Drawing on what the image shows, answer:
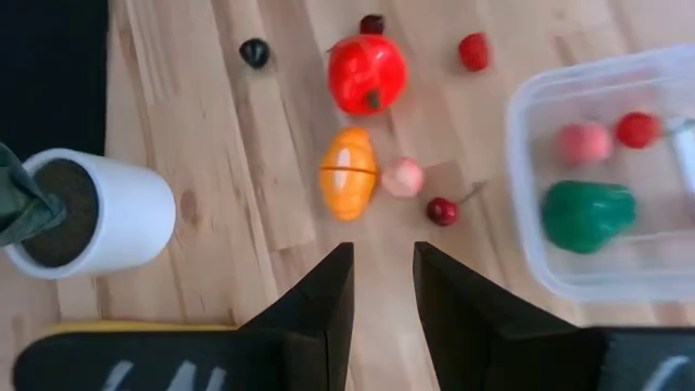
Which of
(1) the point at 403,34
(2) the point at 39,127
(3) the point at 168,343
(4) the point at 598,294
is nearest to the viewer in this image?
(3) the point at 168,343

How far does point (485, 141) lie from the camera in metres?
0.273

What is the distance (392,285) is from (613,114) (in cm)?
20.7

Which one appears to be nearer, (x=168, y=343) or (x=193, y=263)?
(x=168, y=343)

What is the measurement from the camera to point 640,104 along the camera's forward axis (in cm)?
25.4

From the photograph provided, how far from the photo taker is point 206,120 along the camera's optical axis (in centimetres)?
32.2

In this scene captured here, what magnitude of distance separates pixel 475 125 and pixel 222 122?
0.718 feet

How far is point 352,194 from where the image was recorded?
0.860 ft

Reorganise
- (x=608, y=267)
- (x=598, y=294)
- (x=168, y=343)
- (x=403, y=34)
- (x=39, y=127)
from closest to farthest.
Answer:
(x=168, y=343) < (x=598, y=294) < (x=608, y=267) < (x=403, y=34) < (x=39, y=127)

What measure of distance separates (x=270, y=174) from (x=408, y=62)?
149mm

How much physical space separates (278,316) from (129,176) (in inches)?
11.04

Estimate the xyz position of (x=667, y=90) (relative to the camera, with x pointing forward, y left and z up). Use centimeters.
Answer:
(25.1, -22.5, 7.5)

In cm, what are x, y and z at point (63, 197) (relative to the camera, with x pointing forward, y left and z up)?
(25.8, 21.6, -0.1)

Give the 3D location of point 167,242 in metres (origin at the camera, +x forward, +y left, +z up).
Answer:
(0.318, 0.170, -0.043)

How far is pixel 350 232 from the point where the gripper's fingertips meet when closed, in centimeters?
18.0

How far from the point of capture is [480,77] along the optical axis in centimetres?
27.8

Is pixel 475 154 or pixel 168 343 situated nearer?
pixel 168 343

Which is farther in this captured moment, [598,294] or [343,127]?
[343,127]

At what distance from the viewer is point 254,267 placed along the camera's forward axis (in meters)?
0.301

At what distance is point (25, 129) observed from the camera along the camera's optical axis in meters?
0.342

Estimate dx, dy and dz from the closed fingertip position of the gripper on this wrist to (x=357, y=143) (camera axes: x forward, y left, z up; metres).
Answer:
(0.157, 0.008, 0.057)

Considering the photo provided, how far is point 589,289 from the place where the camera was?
6.88 inches

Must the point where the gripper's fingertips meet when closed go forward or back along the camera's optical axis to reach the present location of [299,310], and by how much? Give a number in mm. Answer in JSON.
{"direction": "back", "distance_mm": 45}

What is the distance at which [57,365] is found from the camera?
3.5cm

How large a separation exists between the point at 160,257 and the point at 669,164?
41.3cm

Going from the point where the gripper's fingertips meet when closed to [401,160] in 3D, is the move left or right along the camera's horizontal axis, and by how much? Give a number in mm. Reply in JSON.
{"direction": "right", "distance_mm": 24}

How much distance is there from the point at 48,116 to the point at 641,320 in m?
0.535
